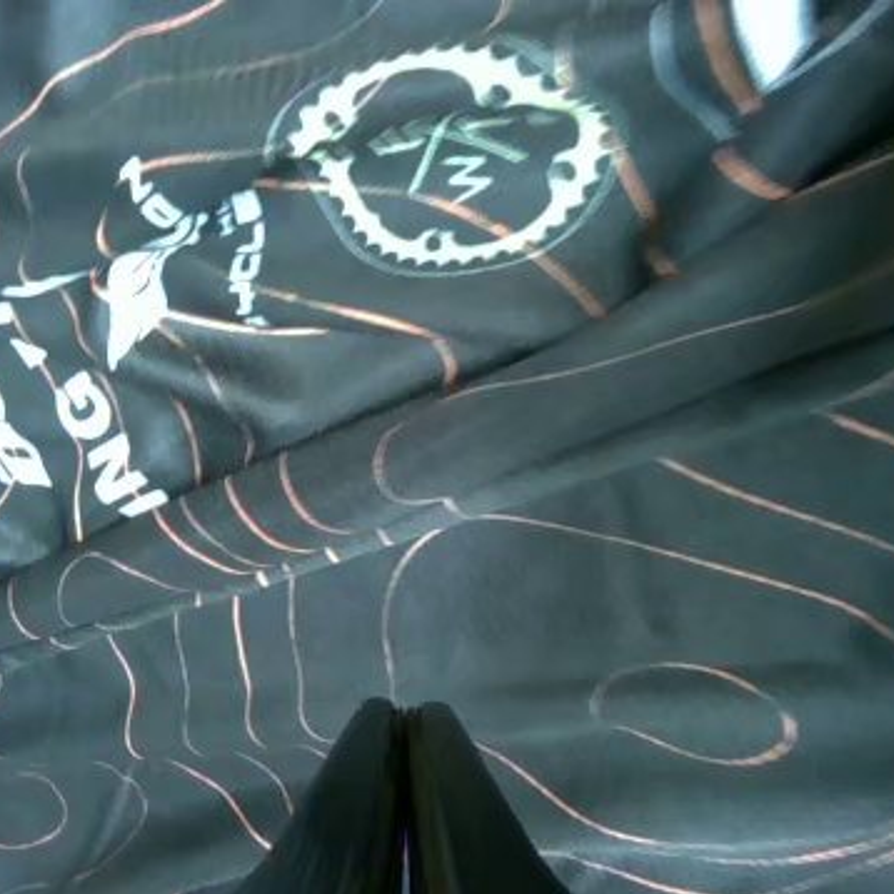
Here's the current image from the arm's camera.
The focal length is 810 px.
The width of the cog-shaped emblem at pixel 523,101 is 4 cm.
